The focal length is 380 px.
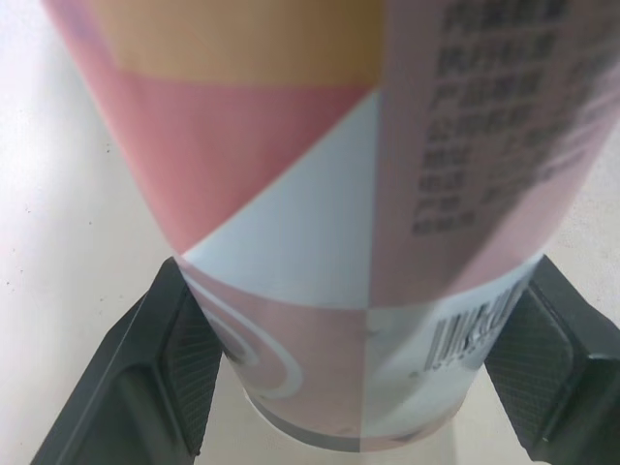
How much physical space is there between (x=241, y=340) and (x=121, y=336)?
0.062 feet

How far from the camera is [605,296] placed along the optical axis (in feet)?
0.340

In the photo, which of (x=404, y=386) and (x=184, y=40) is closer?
(x=184, y=40)

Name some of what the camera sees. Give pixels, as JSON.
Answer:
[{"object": "tube", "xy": [320, 242]}]

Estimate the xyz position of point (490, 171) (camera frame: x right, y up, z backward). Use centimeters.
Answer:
(2.1, 0.7, -4.5)

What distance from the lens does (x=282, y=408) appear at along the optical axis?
68mm

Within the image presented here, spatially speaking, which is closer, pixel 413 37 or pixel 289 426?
pixel 413 37

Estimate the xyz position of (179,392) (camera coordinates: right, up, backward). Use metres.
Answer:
(-0.021, -0.026, -0.061)

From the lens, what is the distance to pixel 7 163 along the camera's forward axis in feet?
0.453

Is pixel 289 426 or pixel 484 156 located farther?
pixel 289 426

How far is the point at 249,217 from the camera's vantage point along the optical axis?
0.160 ft

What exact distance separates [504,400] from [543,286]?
0.023m

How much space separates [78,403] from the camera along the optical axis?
2.14 inches

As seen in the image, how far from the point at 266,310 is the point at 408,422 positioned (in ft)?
0.118

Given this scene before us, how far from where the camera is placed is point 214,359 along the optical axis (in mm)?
73

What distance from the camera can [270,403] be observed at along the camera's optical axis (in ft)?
0.228

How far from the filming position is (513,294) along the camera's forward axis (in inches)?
2.31

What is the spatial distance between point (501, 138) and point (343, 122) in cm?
1.8
